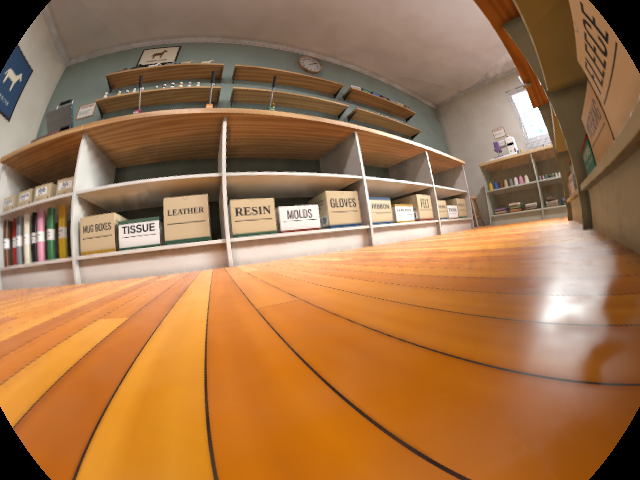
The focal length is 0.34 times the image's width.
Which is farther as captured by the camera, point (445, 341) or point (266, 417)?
point (445, 341)

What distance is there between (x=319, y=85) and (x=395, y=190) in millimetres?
1360

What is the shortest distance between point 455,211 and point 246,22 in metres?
3.060

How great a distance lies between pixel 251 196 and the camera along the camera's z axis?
1515 millimetres

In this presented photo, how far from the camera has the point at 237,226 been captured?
105.5 cm

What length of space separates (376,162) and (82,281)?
8.420 feet

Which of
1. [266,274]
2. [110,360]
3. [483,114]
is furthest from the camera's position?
[483,114]

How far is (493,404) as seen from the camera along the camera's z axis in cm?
4.4

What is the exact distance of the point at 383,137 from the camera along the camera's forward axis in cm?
153.2

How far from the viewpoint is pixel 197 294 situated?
1.119 ft

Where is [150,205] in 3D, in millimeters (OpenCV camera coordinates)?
(-1176, -239, 1175)

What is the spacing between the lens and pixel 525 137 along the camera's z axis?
1.937 meters

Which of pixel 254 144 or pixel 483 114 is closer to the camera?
pixel 254 144

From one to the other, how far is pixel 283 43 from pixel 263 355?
2876mm

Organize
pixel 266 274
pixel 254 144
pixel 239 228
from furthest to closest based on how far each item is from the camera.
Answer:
1. pixel 254 144
2. pixel 239 228
3. pixel 266 274

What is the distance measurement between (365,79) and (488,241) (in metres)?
2.855

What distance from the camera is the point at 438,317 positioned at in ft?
0.454

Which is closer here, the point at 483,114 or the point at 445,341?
the point at 445,341

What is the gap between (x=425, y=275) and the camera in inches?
11.47

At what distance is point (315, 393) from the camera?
0.262 feet

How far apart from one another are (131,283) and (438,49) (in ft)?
12.084

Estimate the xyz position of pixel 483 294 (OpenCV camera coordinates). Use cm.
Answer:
(15.1, 5.0, 15.7)

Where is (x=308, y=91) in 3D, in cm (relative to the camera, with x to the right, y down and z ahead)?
(-12.2, -157.8, 193.6)
